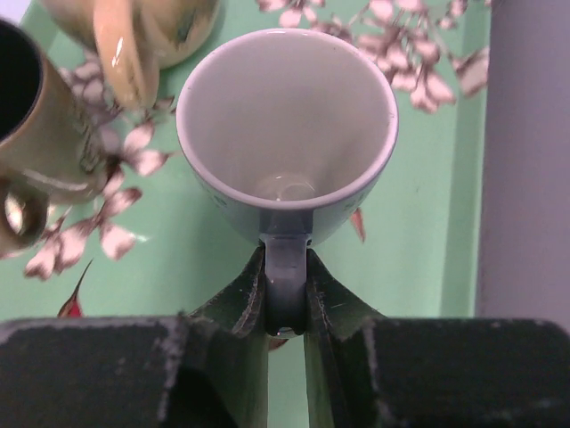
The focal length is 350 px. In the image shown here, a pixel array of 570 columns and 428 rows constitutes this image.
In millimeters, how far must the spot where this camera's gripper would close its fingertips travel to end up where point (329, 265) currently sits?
65

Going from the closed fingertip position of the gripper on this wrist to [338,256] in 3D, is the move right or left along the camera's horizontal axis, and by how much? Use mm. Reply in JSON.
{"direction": "right", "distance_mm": 31}

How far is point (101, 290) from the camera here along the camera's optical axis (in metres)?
0.19

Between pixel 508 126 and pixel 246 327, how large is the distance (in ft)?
0.86

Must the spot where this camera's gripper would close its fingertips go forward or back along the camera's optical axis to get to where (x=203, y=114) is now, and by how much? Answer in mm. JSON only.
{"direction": "back", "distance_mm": 33}

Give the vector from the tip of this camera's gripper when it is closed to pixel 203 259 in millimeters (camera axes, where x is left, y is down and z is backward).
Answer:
(48, 8, -53)

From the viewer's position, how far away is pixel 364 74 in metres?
0.12

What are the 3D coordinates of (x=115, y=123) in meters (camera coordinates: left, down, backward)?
(0.110, -0.059, -0.219)

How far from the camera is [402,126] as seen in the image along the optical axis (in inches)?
9.33

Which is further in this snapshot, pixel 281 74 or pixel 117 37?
pixel 117 37

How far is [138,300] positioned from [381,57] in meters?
0.23

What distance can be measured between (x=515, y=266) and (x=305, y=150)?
16.3 centimetres

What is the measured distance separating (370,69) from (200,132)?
0.06 meters

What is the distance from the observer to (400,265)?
21.1 centimetres

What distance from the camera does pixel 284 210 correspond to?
96 mm

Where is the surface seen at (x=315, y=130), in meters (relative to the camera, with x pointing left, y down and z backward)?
(-0.011, -0.036, -0.146)

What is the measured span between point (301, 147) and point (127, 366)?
134mm

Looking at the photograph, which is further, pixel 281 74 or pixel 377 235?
pixel 377 235

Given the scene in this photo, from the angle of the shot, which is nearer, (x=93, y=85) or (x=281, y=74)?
(x=281, y=74)

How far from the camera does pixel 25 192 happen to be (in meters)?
0.14

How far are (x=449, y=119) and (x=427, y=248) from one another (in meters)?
0.10

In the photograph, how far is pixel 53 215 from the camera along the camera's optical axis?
0.661 ft

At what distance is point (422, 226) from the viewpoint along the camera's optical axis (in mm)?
219

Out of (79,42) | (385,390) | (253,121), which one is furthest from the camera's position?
(79,42)

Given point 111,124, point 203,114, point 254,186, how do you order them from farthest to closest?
point 111,124 > point 254,186 > point 203,114

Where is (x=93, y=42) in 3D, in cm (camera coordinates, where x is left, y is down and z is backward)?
(10.1, -9.0, -17.9)

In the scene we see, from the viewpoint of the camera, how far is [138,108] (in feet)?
0.57
